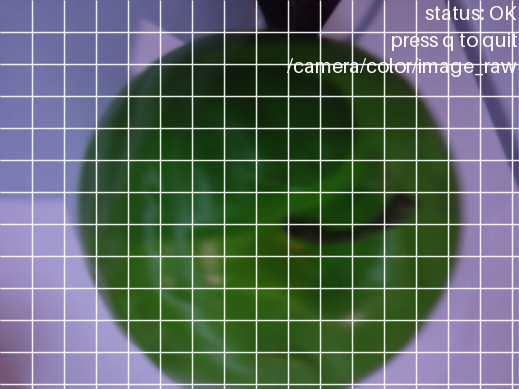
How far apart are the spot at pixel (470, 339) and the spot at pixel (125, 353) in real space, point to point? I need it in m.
0.153 meters

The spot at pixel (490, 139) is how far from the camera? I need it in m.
0.165 meters

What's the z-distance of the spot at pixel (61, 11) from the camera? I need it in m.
0.104 meters

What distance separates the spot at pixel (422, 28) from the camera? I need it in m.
0.146 meters

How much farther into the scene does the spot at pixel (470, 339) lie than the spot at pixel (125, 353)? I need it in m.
0.054 meters

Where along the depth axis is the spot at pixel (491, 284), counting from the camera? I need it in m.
0.174 meters

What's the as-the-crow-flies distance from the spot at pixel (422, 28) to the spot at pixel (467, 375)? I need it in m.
0.157 meters

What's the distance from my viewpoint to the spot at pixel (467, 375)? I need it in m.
0.174 meters

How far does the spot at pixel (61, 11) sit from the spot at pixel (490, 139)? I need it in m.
0.172 meters

